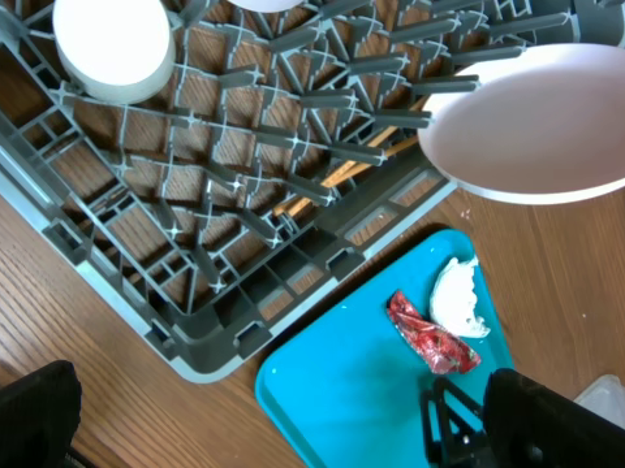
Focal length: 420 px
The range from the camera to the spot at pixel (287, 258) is 39.0 centimeters.
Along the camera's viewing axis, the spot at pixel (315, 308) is 45.7 centimeters out.
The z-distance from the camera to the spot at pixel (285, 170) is 39.9 centimeters.
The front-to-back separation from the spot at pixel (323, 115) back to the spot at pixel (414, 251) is 9.1 centimeters.
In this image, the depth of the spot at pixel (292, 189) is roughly 37.3 centimeters.
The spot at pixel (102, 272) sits 26.9 centimeters from the camera.
